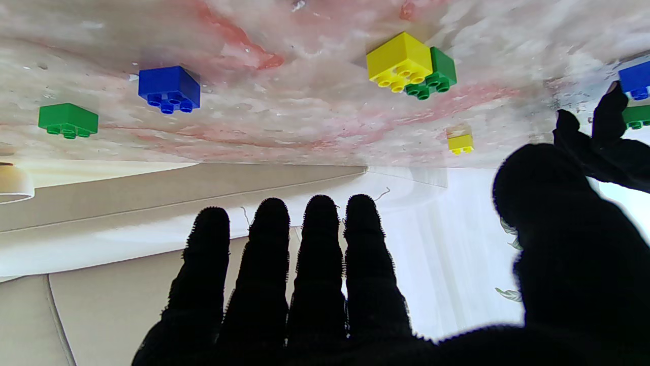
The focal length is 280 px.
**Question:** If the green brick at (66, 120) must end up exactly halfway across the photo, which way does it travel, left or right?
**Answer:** right

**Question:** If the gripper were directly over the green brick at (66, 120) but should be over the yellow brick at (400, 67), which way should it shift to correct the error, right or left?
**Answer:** right

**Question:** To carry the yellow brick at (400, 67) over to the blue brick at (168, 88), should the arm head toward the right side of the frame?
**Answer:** no

